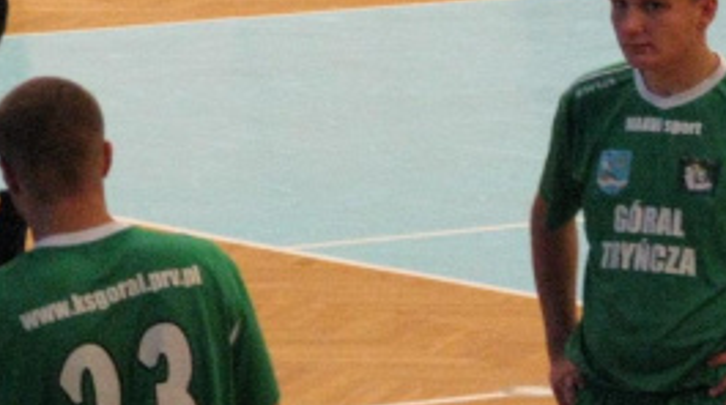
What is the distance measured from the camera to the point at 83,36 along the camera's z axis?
32473 millimetres

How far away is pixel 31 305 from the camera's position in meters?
9.14

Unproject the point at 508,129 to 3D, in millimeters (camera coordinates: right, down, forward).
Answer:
(675, -338, 27547)

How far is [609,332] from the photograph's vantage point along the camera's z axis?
11.2 m

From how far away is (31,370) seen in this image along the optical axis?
9154 millimetres

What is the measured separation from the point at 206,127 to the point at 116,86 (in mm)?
1789

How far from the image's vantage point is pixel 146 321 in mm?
9174

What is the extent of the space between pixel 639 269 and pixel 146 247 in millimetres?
2115

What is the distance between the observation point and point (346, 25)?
3309 cm

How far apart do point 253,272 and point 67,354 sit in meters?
13.2

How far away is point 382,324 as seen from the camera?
68.5ft

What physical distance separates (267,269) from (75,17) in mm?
11375

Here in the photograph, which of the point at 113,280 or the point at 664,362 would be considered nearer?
the point at 113,280

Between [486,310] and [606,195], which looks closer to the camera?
[606,195]

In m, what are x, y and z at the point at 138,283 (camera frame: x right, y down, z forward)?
(-0.35, 0.13, 9.18)

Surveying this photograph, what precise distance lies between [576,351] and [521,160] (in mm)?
14923

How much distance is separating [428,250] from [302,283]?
1.18 metres

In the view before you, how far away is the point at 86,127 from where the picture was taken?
9.19 meters

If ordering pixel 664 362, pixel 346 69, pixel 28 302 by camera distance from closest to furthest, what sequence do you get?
pixel 28 302 < pixel 664 362 < pixel 346 69

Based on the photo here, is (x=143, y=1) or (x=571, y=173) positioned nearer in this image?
(x=571, y=173)

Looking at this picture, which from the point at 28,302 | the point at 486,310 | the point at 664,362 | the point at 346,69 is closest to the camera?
the point at 28,302

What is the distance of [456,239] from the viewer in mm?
23436

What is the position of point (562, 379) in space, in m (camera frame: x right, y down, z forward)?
(0.39, 0.35, 11.59)
